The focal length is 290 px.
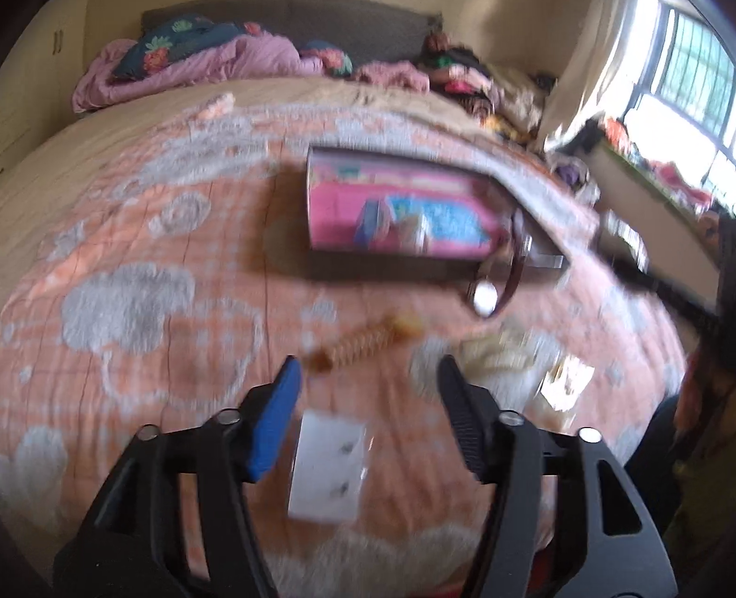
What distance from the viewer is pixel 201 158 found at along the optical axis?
343 millimetres

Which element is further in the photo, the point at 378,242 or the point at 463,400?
the point at 378,242

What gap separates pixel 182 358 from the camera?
164 mm

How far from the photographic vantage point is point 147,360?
0.511ft

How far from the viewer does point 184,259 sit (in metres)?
0.218

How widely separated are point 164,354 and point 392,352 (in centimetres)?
16.5

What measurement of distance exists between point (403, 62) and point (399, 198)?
6.112 ft

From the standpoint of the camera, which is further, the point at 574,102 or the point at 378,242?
the point at 574,102

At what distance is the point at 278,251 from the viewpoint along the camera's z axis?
0.245 meters

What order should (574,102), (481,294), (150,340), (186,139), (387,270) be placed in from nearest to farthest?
1. (150,340)
2. (387,270)
3. (481,294)
4. (186,139)
5. (574,102)

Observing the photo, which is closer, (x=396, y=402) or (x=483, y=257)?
(x=396, y=402)

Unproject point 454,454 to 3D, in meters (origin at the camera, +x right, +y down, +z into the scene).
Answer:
(0.057, 0.104, 0.166)

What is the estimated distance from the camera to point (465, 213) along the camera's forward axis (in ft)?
1.175

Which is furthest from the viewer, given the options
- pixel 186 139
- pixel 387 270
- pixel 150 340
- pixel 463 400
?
pixel 186 139

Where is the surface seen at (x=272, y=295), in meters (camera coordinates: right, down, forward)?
(-0.072, -0.003, 0.210)

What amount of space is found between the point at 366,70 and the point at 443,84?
537mm

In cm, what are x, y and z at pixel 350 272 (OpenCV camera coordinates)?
(-1.4, -2.1, 22.7)

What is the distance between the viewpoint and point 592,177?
1324 millimetres

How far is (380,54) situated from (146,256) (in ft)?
6.574

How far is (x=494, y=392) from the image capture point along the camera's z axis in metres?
0.201

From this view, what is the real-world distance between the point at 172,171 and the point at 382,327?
37.0 centimetres

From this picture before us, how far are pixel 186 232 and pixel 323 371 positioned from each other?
7.87 inches

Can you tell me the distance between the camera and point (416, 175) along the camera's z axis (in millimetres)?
400
